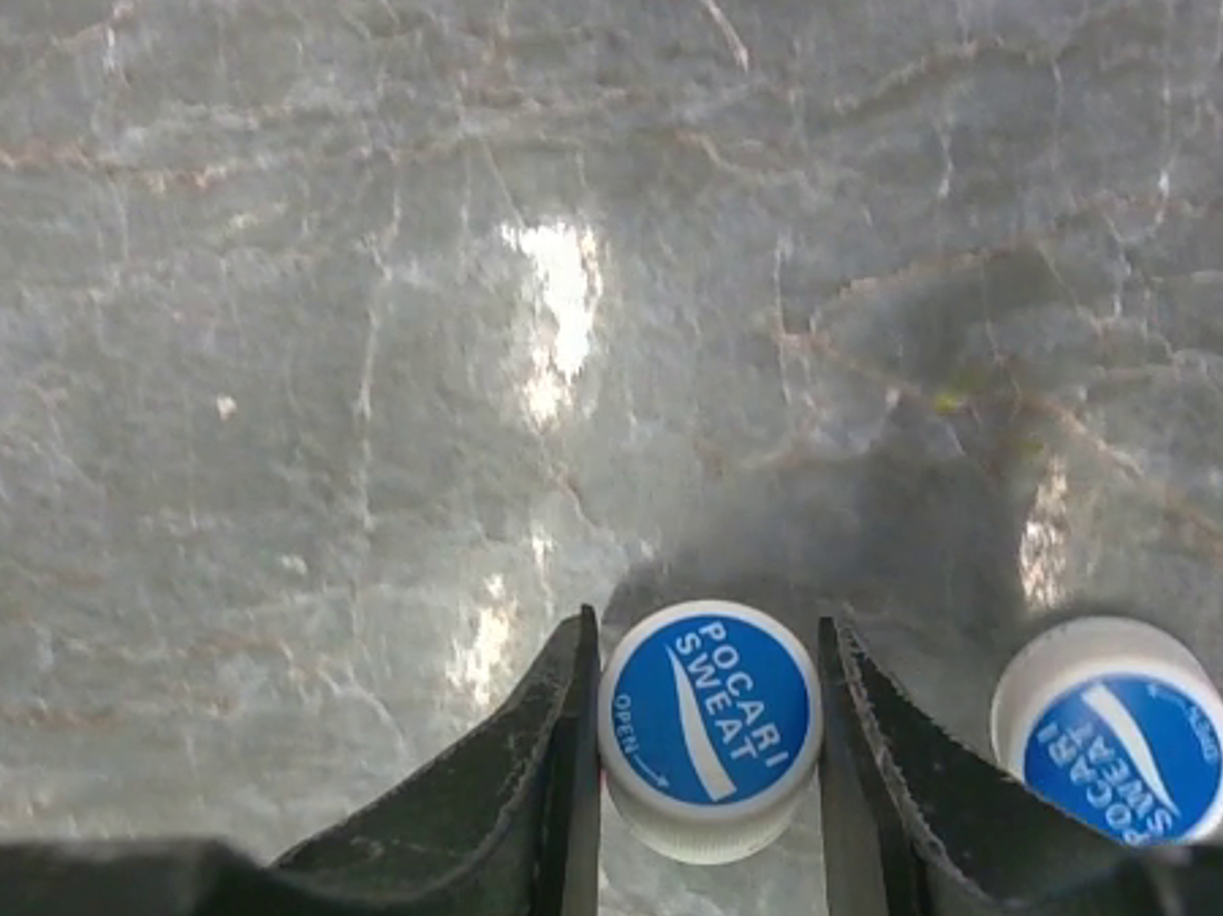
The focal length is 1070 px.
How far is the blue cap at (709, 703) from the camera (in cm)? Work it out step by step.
Actual span: about 3.1 cm
Endpoints: (709, 602), (709, 862)
Span in the image = 862 - 602 = 260 px
Depth = focal length * actual span / span in the image = 1070 * 3.1 / 260 = 12.8 cm
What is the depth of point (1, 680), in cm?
17.6
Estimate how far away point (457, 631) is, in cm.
16.1
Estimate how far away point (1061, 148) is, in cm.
13.6
